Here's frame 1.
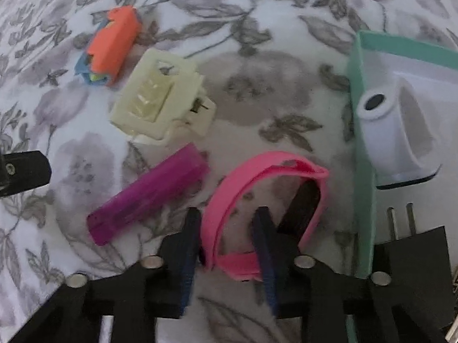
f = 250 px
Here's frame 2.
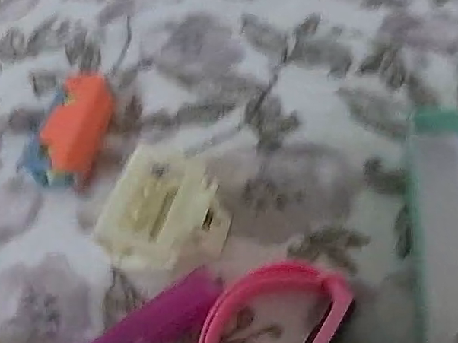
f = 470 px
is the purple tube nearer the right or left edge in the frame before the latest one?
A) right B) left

B

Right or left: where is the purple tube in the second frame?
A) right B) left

B

